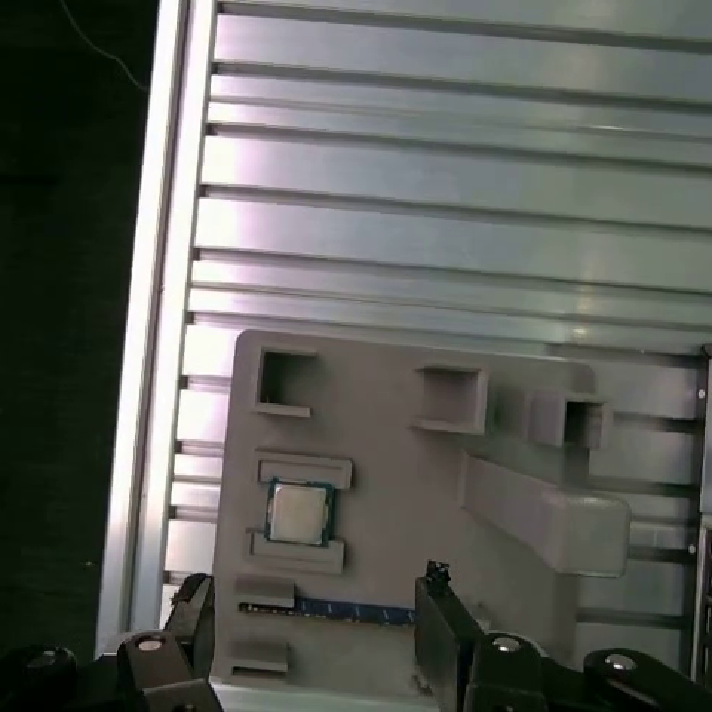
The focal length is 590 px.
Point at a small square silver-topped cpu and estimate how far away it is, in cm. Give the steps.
Position in the image: (300, 505)
Endpoints: (267, 511), (329, 515)
Apparent size = √((329 − 267)² + (515 − 511)²) = 62 px
True size ≈ 3.6 cm
Depth = focal length × true size / apparent size = 590 × 3.6 / 62 = 34.3 cm
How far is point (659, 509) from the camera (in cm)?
35.7
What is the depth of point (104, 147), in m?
1.246
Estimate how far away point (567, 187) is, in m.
0.364
